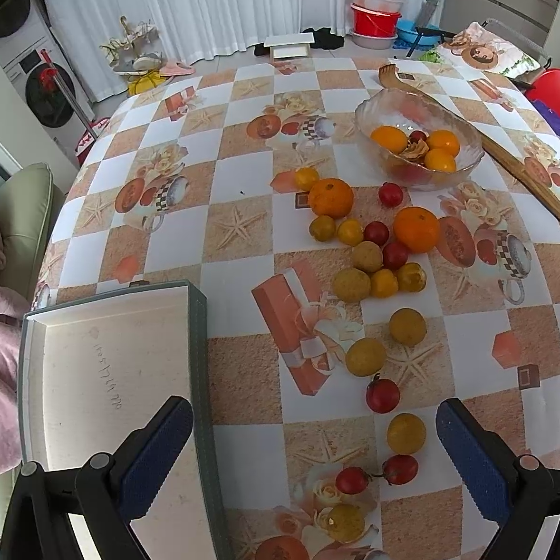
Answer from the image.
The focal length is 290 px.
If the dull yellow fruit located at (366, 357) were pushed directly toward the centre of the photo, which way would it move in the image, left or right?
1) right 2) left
2)
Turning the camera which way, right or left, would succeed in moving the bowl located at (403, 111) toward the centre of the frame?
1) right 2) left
1)
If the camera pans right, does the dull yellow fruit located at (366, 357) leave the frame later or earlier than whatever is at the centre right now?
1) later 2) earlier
1)
